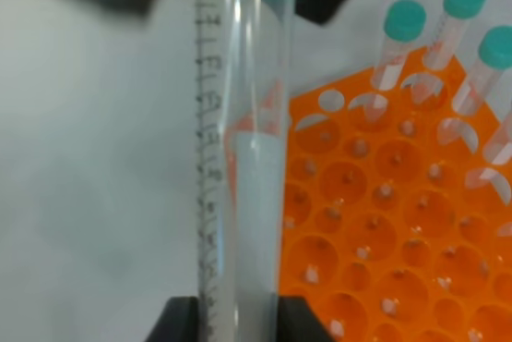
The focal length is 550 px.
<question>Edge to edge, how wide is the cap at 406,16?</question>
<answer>About 18 millimetres</answer>
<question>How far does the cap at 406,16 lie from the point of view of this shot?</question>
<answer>About 278 millimetres</answer>
